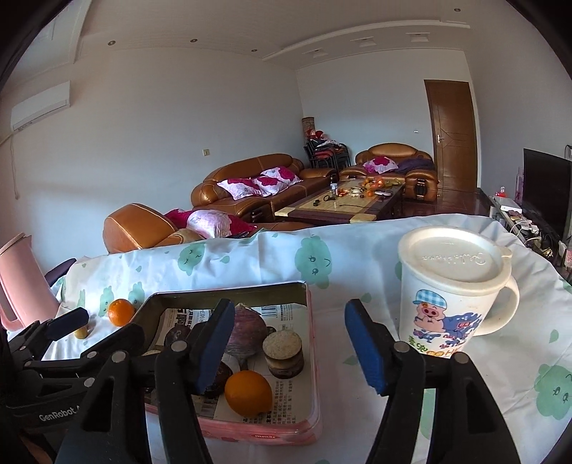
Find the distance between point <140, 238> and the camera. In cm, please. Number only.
103.7

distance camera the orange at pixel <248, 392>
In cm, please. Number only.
12.9

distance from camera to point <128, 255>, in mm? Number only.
336

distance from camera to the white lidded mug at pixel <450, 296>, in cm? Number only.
10.7

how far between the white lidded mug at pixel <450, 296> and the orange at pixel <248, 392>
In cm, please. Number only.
15.1

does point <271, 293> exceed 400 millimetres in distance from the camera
No

